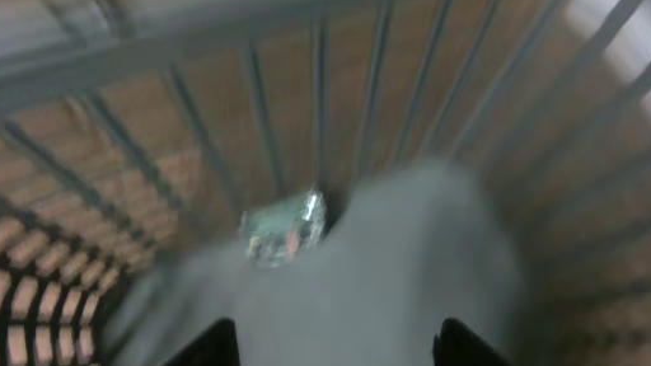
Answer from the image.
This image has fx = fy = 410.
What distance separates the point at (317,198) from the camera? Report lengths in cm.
The distance between the lens and the point at (317,198) is 33.0 cm.
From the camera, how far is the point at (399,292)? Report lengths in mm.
The distance from the camera to the point at (399,292) is 360 mm.
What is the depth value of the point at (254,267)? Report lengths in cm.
From where the picture was taken, the point at (254,267) is about 36.3 cm away.
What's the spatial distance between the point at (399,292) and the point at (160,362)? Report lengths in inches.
The straight-line distance between the point at (399,292) and the point at (160,362) is 8.2 in.
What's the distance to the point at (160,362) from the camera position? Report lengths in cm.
The estimated depth of the point at (160,362) from the camera is 33.2 cm.
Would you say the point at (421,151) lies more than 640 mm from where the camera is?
nope
